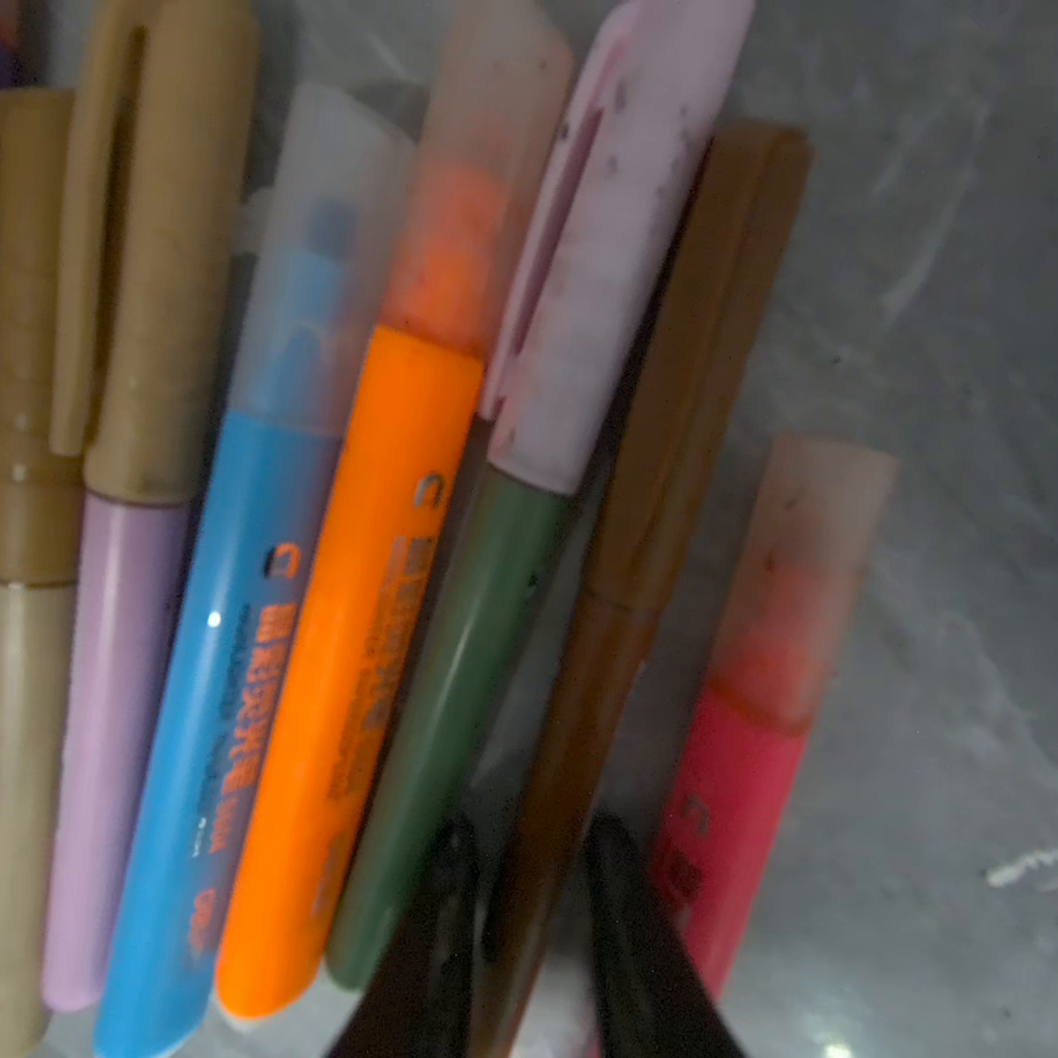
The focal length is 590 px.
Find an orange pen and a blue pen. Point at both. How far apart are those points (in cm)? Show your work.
Orange pen: at (498, 97), depth ≈ 7.4 cm
Blue pen: at (345, 160), depth ≈ 7.0 cm
Offset in the image plane ≈ 2.0 cm
Depth offset = 7.4 - 7.0 = 0.4 cm
Distance = √(offset in the image plane² + depth offset²) = √(2.0² + 0.4²) = 2.0 cm
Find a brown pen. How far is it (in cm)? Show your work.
Pixel: (697, 310)
Opposite edges: (584, 576), (665, 602)
Apparent size = √((665 - 584)² + (602 - 576)²) = 85 px
Real size ≈ 1.1 cm
Distance from the camera = focal length · real size / apparent size = 590 · 1.1 / 85 = 7.6 cm
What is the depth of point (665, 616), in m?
0.089
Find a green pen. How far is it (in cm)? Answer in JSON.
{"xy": [644, 104], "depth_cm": 7.1}
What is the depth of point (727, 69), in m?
0.073
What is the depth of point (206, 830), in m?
0.080
